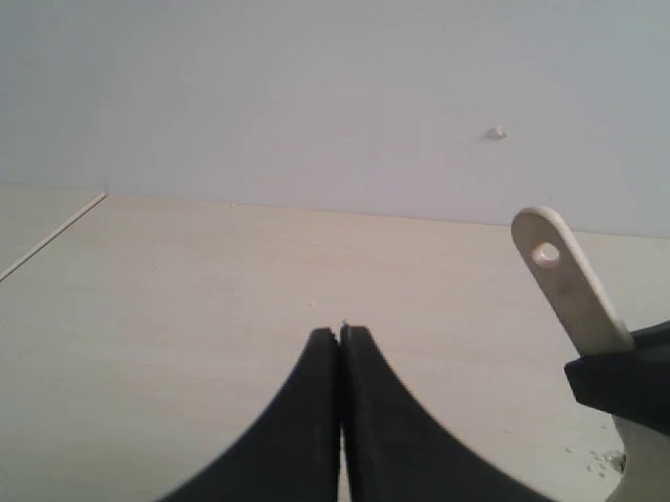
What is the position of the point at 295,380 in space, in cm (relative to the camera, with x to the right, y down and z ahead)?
(-0.7, 2.7, 9.1)

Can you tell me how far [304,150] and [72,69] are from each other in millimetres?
296

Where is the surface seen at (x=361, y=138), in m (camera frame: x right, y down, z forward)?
(0.036, -0.112, 0.647)

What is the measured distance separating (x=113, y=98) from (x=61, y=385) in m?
0.381

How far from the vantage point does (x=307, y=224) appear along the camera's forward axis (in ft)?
2.200

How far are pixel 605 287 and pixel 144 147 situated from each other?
581 mm

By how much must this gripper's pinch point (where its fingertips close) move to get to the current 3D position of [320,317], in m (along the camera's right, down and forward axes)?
(-0.013, 0.054, 0.373)

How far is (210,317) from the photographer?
486mm

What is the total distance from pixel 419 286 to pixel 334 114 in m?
0.237

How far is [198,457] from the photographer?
34.8 cm

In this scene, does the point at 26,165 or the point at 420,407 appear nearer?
the point at 420,407

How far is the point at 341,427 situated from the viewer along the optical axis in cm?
10.1

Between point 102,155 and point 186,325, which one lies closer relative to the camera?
point 186,325

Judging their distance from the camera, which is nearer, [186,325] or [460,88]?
[186,325]

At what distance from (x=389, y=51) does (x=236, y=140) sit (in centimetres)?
22.2

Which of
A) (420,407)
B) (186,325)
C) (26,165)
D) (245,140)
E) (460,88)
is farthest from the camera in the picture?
(26,165)

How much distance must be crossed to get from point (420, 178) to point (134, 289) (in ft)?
1.210

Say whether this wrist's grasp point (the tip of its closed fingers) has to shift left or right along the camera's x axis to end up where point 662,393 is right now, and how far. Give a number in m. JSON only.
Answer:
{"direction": "right", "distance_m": 0.081}

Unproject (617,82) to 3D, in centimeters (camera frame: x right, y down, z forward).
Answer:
(32.0, -16.4, 58.7)

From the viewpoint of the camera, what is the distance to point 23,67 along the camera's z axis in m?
0.638

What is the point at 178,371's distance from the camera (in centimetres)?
42.0

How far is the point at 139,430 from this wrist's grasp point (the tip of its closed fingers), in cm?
30.4

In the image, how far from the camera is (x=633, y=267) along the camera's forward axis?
609 millimetres

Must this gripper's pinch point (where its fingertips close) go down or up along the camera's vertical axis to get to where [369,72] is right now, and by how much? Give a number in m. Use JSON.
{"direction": "up", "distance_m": 0.214}

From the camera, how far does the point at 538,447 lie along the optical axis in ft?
1.209

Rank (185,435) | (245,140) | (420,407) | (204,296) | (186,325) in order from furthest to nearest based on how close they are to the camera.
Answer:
1. (245,140)
2. (204,296)
3. (186,325)
4. (185,435)
5. (420,407)

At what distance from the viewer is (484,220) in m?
0.693
